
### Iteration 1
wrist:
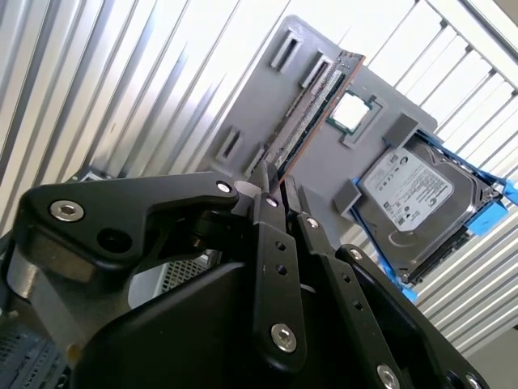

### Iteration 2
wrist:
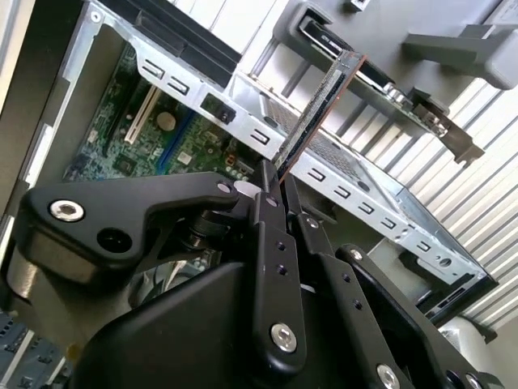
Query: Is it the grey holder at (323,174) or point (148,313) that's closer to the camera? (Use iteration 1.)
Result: point (148,313)
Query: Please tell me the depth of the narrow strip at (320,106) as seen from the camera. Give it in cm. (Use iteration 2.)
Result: approx. 13.8 cm
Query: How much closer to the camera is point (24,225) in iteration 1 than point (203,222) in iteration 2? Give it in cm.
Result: 3.8 cm
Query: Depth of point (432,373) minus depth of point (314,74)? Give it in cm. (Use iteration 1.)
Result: approx. -22.8 cm
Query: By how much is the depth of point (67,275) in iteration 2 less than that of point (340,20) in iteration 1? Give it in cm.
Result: 24.6 cm
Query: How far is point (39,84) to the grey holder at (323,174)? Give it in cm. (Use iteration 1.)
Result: approx. 32.2 cm
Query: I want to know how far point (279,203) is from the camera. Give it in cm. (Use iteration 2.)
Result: approx. 12.0 cm
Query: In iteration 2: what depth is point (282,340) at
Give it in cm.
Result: approx. 6.2 cm
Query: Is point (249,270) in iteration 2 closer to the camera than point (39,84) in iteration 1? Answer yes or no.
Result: yes
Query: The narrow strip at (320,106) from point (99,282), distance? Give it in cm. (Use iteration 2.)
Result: approx. 11.0 cm
